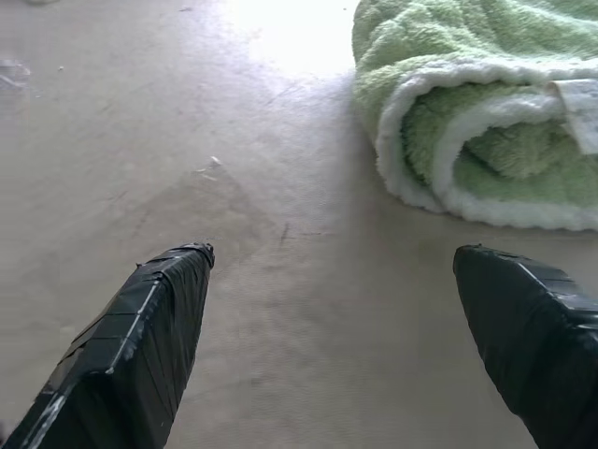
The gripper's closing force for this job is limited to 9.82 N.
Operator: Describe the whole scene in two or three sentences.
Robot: A folded, fluffy green towel with a pale border lies at the upper right on a plain, scuffed surface. Two gripper fingers wrapped in black tape reach in from the lower left and lower right. Bright light reflects off the surface near the top.
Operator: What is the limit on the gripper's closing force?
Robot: The closing force is limited to 9.82 N.
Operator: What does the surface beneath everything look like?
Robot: It is a plain, greyish, smooth surface with scuffs and small marks.
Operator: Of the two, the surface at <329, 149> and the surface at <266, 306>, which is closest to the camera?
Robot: the surface at <266, 306>
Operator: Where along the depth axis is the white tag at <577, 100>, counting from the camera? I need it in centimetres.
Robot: 10.2cm
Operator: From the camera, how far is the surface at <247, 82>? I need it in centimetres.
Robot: 17.9cm
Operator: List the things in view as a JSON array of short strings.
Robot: ["folded green towel with pale edging", "left gripper finger wrapped in black", "right gripper finger wrapped in black", "small clear scrap at the left edge", "small bits of debris"]
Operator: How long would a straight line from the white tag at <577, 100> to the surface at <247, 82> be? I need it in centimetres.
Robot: 13.3cm
